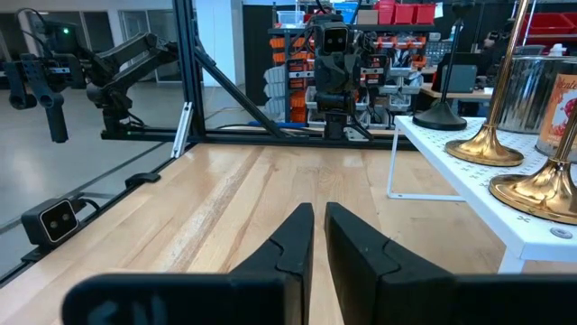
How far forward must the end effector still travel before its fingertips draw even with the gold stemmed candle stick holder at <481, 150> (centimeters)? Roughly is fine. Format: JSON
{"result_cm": 16}

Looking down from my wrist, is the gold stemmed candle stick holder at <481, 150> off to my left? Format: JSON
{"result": false}

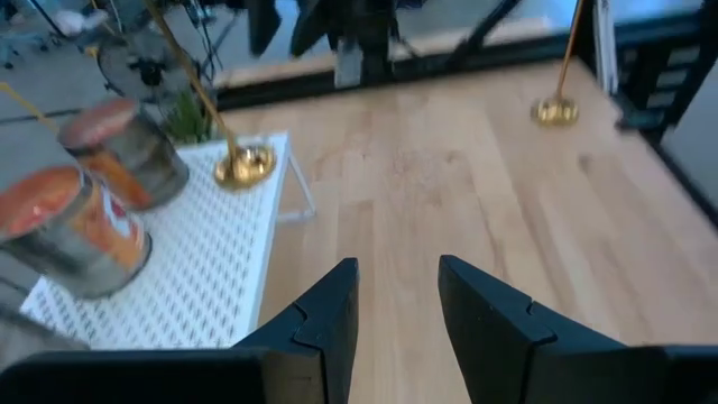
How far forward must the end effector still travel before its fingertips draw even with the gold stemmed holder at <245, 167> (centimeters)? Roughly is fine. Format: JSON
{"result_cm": 25}

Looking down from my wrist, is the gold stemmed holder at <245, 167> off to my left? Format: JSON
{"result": true}

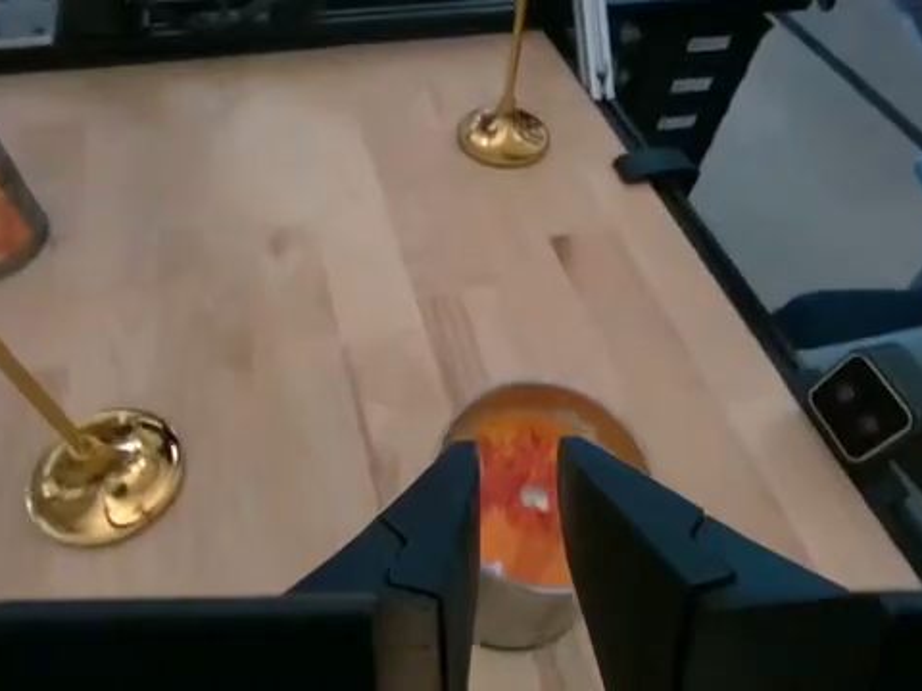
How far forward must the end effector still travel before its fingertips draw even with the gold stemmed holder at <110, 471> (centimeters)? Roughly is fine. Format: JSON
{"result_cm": 14}

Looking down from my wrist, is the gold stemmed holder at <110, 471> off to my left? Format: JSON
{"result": true}

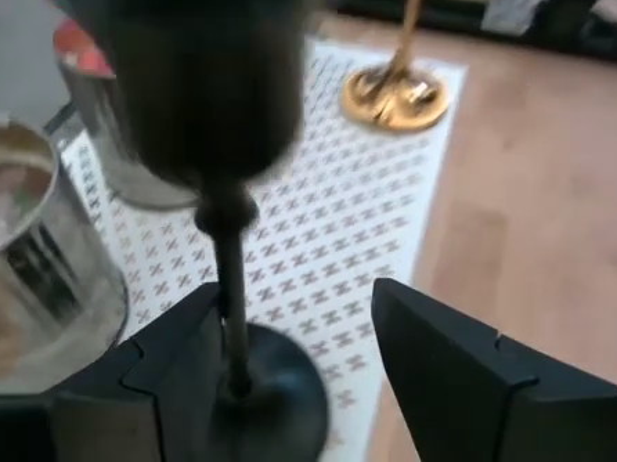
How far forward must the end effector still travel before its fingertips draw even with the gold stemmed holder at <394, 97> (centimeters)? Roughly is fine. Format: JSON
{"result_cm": 18}

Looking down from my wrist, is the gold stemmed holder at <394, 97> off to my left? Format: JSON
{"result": false}

